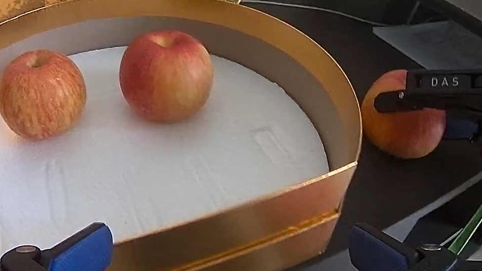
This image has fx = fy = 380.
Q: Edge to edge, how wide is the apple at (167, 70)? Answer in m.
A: 0.08
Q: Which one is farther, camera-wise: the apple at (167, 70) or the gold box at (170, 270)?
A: apple
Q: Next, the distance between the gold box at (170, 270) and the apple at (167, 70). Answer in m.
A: 0.16
